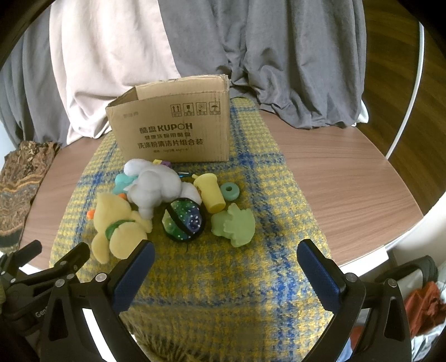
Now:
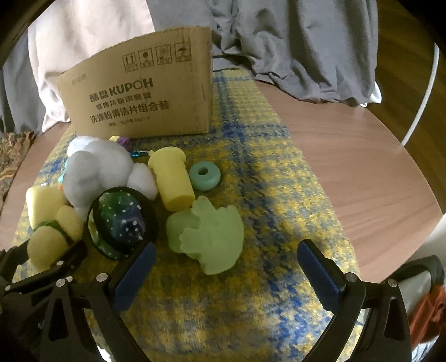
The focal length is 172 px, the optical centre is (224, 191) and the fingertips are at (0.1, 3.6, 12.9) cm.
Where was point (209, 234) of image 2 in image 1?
[238, 224]
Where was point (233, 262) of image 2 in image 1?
[249, 240]
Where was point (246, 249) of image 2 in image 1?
[256, 234]
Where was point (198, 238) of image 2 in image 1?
[232, 225]
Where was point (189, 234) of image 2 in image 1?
[228, 223]
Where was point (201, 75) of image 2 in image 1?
[225, 124]
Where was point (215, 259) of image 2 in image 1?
[240, 238]
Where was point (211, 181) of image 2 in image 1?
[234, 195]
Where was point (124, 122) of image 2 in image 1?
[167, 151]
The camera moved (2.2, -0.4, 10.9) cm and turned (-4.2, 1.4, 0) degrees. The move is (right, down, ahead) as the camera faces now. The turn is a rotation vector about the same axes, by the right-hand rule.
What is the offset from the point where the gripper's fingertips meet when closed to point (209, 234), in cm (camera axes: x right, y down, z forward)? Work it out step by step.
In image 1: (238, 224)
Lens distortion: small
Corrected for the turn = (238, 224) rotated by (4.2, -1.4, 0) degrees = (234, 211)
Shift in x = 234 - 209 = 25 px
Pixels from centre = 234 - 224 = 10 px
Depth = (focal length * move right - pixels from centre * move ahead) / shift = (172 * 2.2 - 10 * 10.9) / 25 = (378.4 - 109) / 25 = 269.4 / 25 = 10.8 cm
Right of the camera = (x - centre x) * depth / focal length = (209 - 224) * 10.8 / 172 = -0.9 cm
Down from the camera = (y - centre y) * depth / focal length = (234 - 191) * 10.8 / 172 = 2.7 cm
Offset = (right, down, depth) - fingertips = (-0.9, 2.7, 10.8) - (0.1, 3.6, 12.9) = (-1.0, -0.9, -2.1) cm
Would the fingertips close on that exact spot? maybe
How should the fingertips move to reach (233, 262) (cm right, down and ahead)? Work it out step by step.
In image 1: (249, 240)
Lens distortion: small
Corrected for the turn = (249, 240) rotated by (4.2, -1.4, 0) degrees = (244, 226)
Shift in y = 226 - 262 = -36 px
Pixels from centre = 226 - 191 = 35 px
Depth = (focal length * move down - pixels from centre * move ahead) / shift = (172 * (-0.4) - 35 * 10.9) / (-36) = (-68.8 - 381.5) / (-36) = -450.3 / (-36) = 12.5 cm
Right of the camera ≈ 0.7 cm
Down from the camera ≈ 5.5 cm
Offset = (right, down, depth) - fingertips = (0.7, 5.5, 12.5) - (0.1, 3.6, 12.9) = (0.6, 1.9, -0.4) cm
Would the fingertips close on that exact spot? maybe
